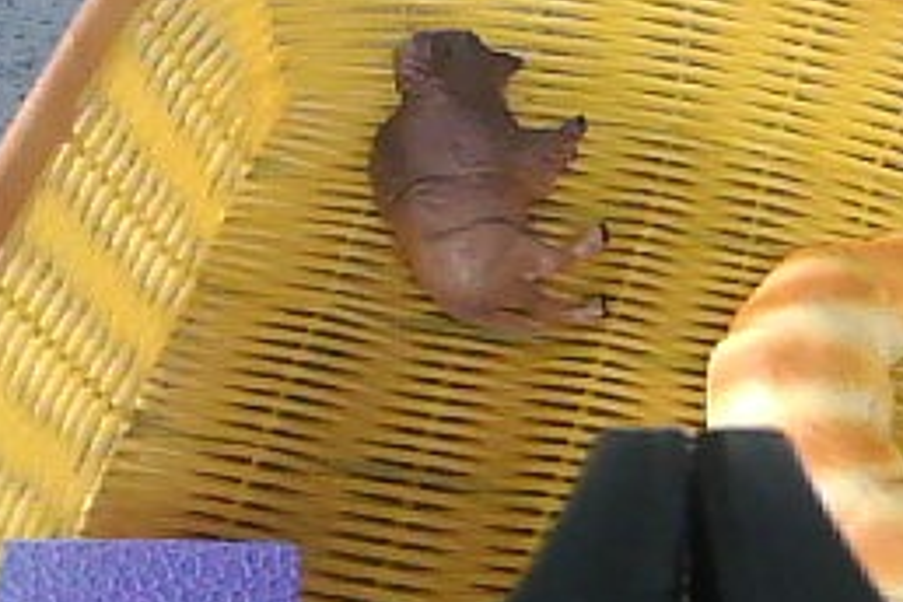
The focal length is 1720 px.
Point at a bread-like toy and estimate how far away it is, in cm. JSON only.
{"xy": [806, 358], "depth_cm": 44.0}
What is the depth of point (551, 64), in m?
0.520
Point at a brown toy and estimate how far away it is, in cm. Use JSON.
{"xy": [463, 173], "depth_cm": 47.5}
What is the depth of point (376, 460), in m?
0.451
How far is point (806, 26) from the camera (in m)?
0.513
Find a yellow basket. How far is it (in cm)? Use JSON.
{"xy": [166, 334], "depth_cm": 45.9}
